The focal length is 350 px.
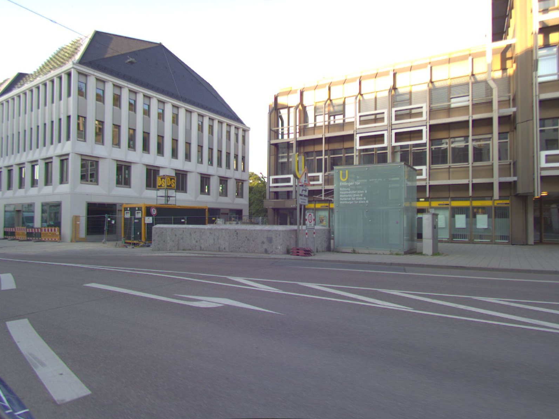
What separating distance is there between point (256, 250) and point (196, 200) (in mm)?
22974

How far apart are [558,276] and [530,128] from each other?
43.5 feet

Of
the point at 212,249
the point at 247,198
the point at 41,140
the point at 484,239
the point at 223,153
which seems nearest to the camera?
the point at 212,249

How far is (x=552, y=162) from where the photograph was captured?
63.6 feet

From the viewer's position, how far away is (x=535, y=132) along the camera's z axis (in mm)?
19910

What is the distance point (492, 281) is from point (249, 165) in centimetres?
3692

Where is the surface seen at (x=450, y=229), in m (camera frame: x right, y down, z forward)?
(11.56, 1.30, 24.02)

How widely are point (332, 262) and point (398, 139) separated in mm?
16320

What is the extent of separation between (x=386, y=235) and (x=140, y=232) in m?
15.8

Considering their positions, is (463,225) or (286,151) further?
(286,151)

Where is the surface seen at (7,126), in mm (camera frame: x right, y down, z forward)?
(-26146, -7725, 32797)

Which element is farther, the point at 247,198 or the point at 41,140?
the point at 247,198

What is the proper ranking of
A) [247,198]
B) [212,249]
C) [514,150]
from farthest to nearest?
1. [247,198]
2. [514,150]
3. [212,249]

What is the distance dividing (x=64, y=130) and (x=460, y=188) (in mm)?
29221

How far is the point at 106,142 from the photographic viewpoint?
28058 mm

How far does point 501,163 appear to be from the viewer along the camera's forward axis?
22758 millimetres

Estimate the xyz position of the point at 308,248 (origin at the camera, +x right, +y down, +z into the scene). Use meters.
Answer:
(1.32, 1.75, 16.01)

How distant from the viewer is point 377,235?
16355mm

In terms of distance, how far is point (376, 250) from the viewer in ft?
53.9

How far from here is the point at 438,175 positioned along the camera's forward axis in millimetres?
24351

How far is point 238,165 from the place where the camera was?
42392mm

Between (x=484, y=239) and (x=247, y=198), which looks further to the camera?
(x=247, y=198)

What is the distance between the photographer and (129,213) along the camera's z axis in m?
24.1
